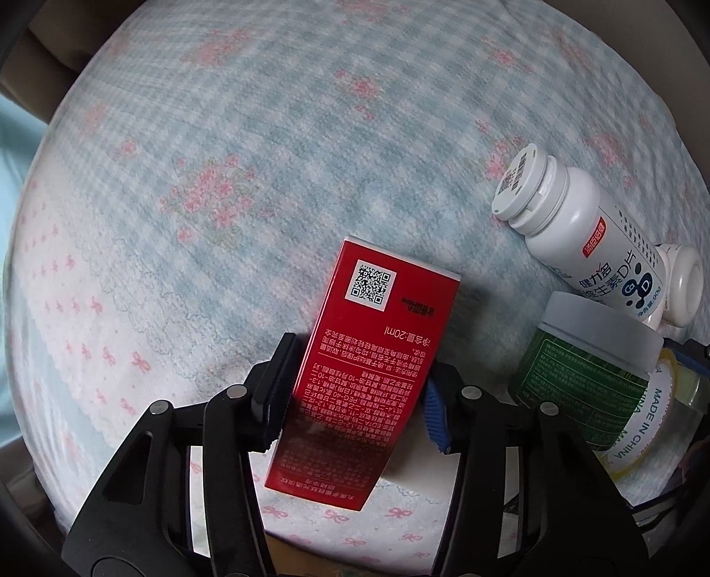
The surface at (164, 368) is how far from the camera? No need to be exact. approx. 4 inches
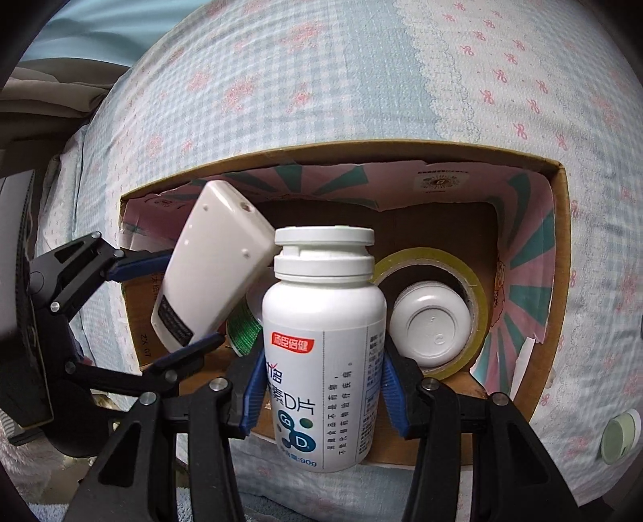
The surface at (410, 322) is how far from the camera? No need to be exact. approx. 5 inches
